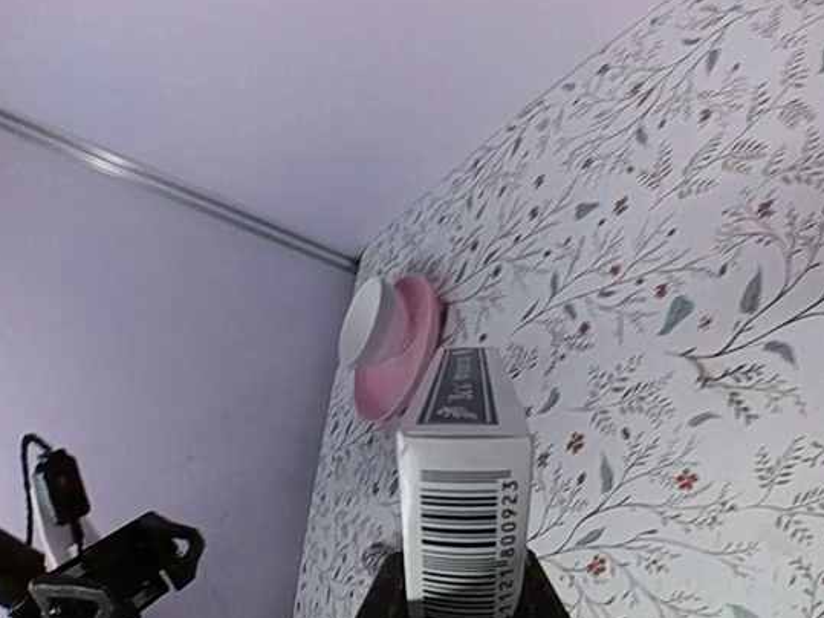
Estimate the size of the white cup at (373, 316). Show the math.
Actual size ≈ 11.2 cm
Edges: (373, 277), (373, 364)
Apparent size = 364 - 277 = 87 px
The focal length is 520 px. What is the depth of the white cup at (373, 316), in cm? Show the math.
Distance = focal length × actual size / apparent size = 520 × 11.2 / 87 = 66.9 cm
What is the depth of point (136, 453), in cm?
70.0
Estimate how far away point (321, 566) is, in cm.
67.2
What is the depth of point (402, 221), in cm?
85.6
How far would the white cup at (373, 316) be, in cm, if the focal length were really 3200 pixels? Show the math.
Distance = focal length × actual size / apparent size = 3200 × 11.2 / 87 = 412.0 cm
